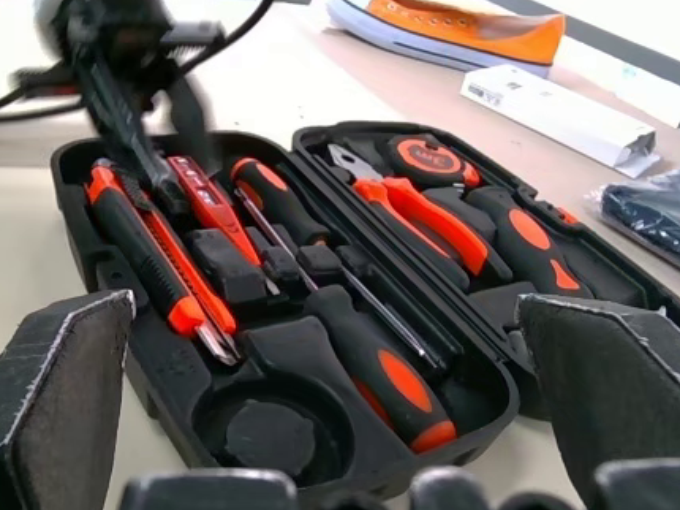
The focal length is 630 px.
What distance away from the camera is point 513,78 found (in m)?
0.696

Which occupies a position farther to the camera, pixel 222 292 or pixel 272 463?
pixel 222 292

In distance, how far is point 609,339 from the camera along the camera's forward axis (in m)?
0.079

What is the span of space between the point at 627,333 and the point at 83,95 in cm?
30.2

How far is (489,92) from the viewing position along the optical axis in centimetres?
65.3

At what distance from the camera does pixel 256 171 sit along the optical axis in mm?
363

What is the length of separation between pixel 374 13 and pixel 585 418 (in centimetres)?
70.0

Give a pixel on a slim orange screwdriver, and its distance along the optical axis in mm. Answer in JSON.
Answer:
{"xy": [203, 198], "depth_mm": 324}

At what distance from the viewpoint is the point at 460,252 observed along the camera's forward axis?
354 millimetres

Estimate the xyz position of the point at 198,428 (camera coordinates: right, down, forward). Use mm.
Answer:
(-52, 63, 221)

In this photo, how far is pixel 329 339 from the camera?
0.272 meters

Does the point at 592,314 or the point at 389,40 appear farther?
the point at 389,40

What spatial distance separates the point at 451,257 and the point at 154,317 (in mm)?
168

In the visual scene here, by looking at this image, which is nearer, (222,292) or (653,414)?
(653,414)

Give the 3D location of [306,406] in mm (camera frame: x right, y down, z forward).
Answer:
(-13, 59, 240)

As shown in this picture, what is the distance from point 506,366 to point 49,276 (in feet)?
0.713

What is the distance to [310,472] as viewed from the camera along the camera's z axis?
217 mm

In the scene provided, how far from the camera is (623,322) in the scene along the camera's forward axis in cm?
7.8
